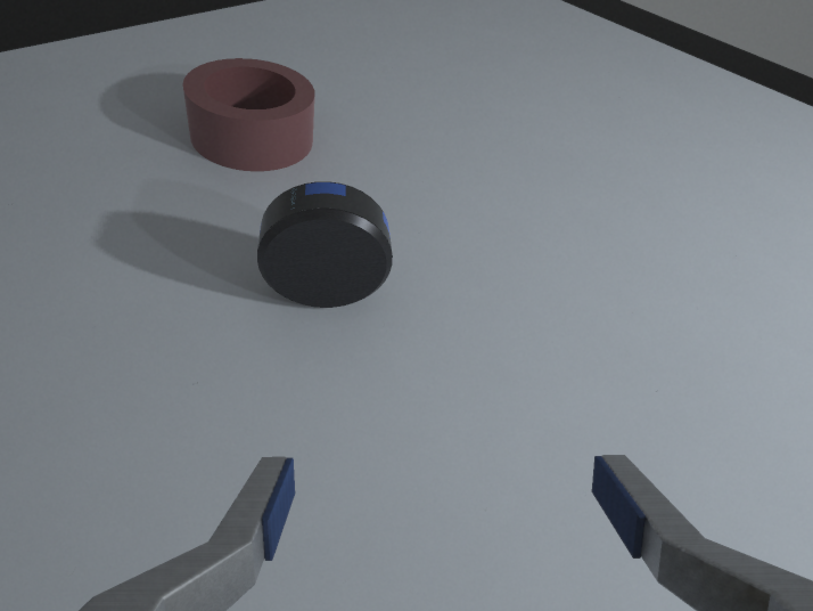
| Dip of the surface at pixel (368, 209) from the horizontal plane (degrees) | 34 |
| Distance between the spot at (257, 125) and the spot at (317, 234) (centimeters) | 16.8 |
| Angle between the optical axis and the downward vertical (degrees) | 43 |
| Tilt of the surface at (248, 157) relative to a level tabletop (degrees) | 90 |
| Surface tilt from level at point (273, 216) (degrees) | 51 |
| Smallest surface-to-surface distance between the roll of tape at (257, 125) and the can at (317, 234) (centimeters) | 12.5 |
